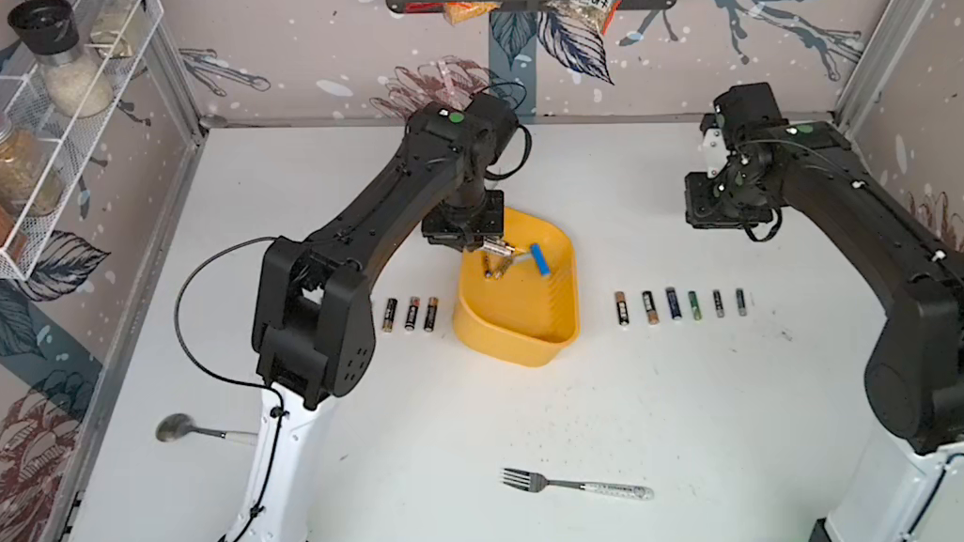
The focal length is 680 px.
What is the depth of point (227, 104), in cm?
125.4
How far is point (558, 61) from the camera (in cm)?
121.4
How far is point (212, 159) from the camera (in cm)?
121.2
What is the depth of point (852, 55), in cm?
121.3
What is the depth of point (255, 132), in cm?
124.8
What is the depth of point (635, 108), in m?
1.266
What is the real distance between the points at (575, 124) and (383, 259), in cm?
69.1
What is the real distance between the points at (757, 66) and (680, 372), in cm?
59.5
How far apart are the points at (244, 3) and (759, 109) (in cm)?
79.9
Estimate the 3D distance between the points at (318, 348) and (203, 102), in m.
0.829
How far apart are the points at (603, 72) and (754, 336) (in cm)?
52.0
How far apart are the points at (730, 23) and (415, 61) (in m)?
0.545
